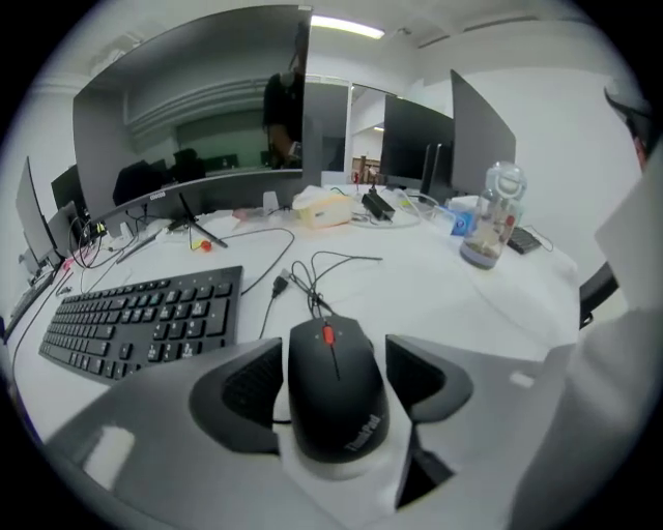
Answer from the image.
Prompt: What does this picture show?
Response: It shows a wide-angle view of a gripper at a white office desk with a black mouse, a keyboard, cables and several monitors.

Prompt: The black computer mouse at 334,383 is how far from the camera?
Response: About 3.0 inches from the camera.

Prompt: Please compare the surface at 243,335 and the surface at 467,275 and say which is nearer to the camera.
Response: It looks like the surface at 243,335 is nearer.

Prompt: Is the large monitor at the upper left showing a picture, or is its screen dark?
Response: Its screen is dark and only shows reflections of the room.

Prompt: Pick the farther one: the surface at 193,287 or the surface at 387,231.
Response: The surface at 387,231 is farther.

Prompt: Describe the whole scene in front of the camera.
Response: A white desk holds a black keyboard, a black ThinkPad mouse between the gripper's fingers, loose cables, a yellow packet and a clear bottle. Several monitors stand around the desk, with the largest at the upper left. The room has white walls and a bright ceiling light.

